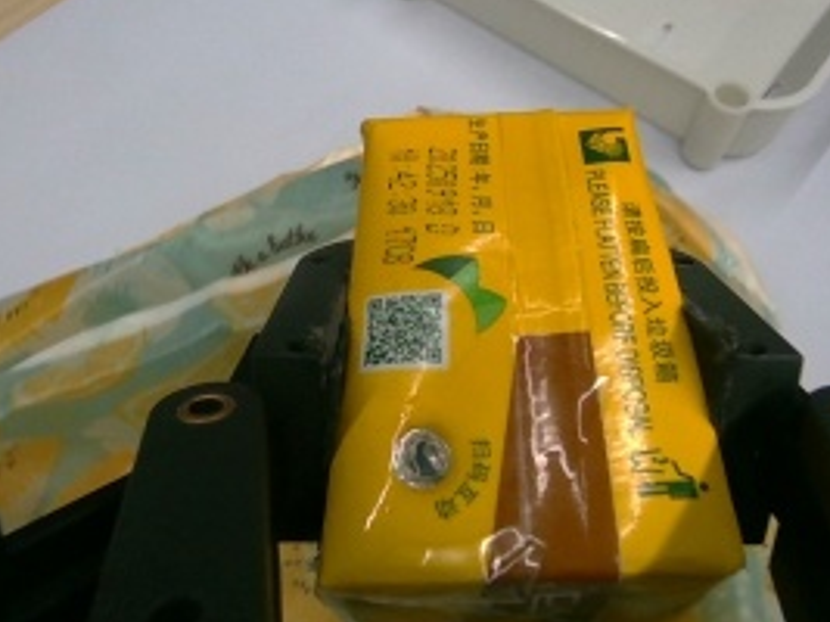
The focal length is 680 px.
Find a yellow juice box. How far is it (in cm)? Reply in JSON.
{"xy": [530, 505], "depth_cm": 7.0}
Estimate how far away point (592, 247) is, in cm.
8.9
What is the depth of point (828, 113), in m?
0.288
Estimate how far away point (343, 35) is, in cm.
31.7
